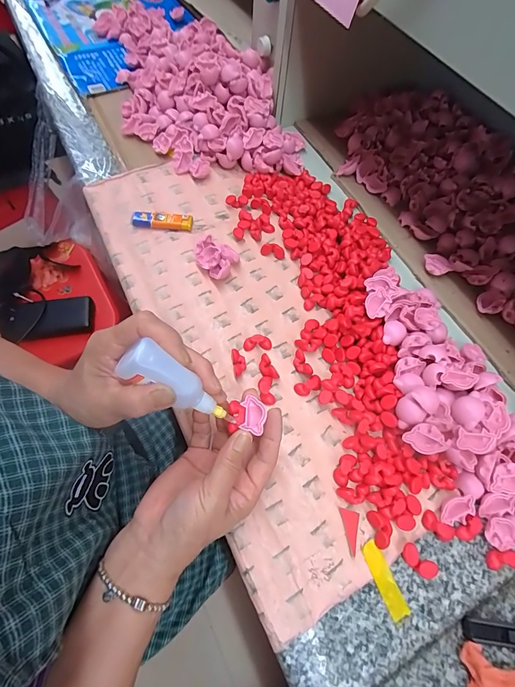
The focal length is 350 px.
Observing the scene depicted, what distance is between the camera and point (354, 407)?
366mm

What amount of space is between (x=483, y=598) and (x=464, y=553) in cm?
3.9

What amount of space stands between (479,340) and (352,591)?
305 millimetres

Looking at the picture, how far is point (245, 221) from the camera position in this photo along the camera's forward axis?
1.554 feet

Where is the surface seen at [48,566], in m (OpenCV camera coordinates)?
(-0.136, 0.145, 0.227)

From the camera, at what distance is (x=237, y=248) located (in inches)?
18.27

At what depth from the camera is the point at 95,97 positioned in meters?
0.610

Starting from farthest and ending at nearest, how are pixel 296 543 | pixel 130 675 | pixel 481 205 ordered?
pixel 481 205, pixel 296 543, pixel 130 675

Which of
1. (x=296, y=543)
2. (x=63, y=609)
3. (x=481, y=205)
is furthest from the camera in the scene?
(x=481, y=205)

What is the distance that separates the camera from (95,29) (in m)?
0.722

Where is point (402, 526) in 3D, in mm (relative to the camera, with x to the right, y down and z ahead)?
(132, 167, 317)

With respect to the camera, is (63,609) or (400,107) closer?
(63,609)

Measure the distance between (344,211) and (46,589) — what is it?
0.500 m

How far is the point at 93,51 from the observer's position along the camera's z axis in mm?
683

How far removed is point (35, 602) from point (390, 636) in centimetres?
27.5

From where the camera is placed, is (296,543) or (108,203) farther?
(108,203)

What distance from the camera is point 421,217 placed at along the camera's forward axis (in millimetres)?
482

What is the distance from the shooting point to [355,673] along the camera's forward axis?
281 millimetres

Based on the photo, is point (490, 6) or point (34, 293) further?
point (34, 293)

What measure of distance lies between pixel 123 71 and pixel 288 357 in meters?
0.625

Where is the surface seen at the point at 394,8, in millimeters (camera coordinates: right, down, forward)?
(123, -301, 313)

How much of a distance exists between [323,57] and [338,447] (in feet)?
2.209

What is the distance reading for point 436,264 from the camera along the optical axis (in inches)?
17.56
